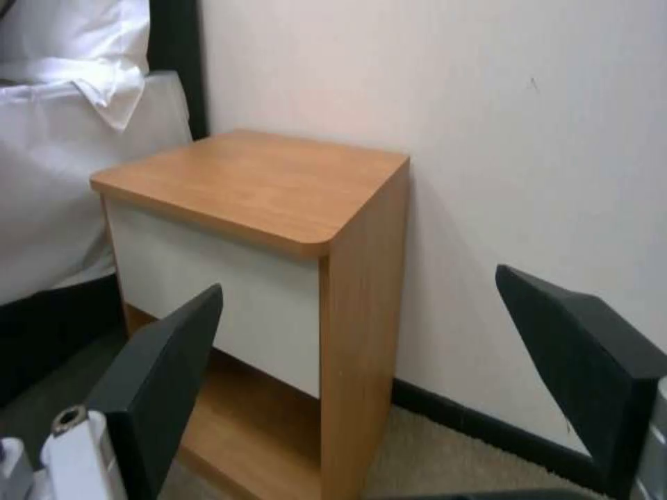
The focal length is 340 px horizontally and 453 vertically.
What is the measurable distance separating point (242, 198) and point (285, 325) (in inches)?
5.10

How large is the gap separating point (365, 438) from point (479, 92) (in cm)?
48.5

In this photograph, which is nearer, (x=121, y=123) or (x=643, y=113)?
(x=643, y=113)

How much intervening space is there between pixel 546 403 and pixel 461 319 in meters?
0.20

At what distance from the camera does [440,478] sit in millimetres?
663

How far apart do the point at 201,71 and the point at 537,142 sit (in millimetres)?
686

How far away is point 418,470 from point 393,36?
61.6 centimetres

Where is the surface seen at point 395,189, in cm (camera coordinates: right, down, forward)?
(10.0, -7.6, 54.6)

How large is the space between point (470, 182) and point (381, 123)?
0.18m

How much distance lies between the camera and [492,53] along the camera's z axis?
1.704ft

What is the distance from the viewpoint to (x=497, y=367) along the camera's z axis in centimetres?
66.4

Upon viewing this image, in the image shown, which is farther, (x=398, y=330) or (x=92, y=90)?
(x=398, y=330)

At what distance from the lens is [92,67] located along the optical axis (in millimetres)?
564

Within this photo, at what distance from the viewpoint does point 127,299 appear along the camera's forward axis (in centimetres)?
54.9

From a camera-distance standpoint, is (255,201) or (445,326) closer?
(255,201)

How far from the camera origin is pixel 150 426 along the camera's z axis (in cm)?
8.4

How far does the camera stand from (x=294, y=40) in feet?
2.14

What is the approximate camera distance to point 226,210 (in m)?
0.39

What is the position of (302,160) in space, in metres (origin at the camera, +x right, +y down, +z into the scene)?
(-0.052, -0.115, 0.569)

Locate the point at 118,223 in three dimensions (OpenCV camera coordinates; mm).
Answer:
(-318, -31, 498)

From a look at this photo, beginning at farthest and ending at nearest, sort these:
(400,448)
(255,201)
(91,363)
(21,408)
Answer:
(400,448)
(91,363)
(21,408)
(255,201)

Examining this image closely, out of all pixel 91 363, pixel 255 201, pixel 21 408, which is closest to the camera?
pixel 255 201

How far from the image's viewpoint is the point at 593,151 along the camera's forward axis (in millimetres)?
498
